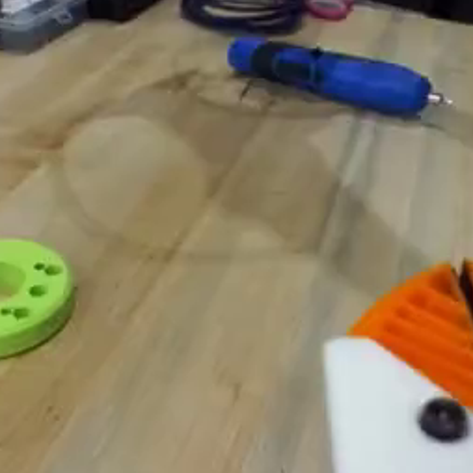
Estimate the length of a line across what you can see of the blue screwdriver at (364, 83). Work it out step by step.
True size ≈ 22.8 cm
Edges: (227, 56), (448, 101)
Apparent size = sqrt((448 - 227)^2 + (101 - 56)^2) = 226 px
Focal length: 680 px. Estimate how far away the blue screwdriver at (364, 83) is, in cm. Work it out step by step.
Depth = focal length * true size / apparent size = 680 * 22.8 / 226 = 68.6 cm
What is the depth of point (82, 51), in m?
0.71
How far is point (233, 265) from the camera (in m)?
0.45
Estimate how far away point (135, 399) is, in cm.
35.1
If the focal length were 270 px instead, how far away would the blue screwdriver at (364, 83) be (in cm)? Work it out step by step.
Depth = focal length * true size / apparent size = 270 * 22.8 / 226 = 27.2 cm
